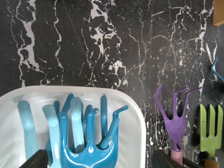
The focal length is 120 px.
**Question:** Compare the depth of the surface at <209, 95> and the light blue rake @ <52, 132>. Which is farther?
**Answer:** The surface at <209, 95>, it's more distant.

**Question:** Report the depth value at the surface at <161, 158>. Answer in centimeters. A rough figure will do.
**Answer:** Around 9 cm.

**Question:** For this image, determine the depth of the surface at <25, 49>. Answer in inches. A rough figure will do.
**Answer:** 6 in.

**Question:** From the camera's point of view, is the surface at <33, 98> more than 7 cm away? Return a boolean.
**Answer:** true

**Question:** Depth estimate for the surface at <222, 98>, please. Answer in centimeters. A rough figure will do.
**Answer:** Somewhere near 29 cm.

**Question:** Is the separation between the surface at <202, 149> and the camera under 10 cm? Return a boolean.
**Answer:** false

